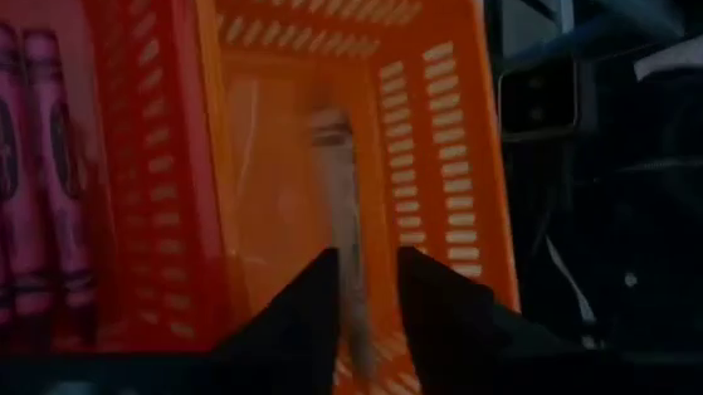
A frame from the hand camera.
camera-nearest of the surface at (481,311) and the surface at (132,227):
the surface at (481,311)
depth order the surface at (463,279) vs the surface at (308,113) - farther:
the surface at (308,113)
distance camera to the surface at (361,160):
18.9 cm
